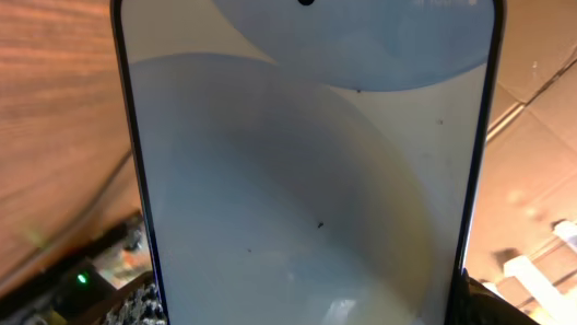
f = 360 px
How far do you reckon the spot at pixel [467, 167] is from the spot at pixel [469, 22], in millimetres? 29 mm
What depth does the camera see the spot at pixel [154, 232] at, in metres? 0.084 m
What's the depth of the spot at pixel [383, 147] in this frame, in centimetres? 7.4 cm
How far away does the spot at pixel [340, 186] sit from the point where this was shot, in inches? 3.1 in
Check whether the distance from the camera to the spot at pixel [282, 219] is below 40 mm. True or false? false
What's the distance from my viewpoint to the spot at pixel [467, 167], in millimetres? 74 mm
